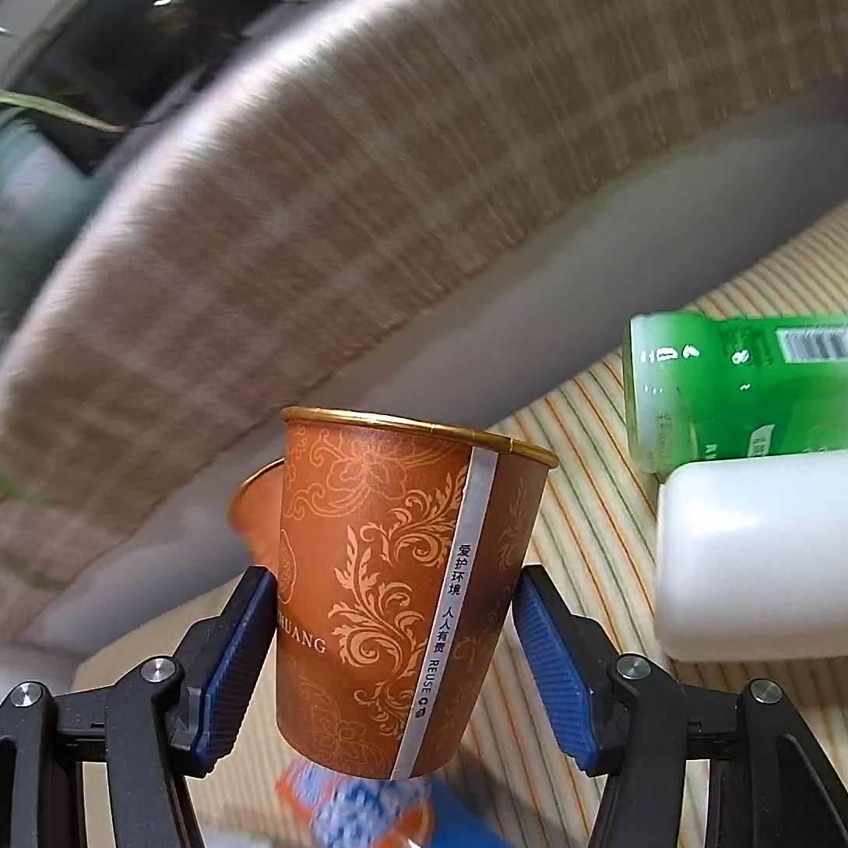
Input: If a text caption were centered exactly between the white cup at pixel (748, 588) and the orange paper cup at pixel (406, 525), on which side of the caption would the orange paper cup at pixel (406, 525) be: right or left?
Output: Left
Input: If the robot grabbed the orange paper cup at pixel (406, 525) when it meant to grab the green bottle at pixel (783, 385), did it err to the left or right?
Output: Left
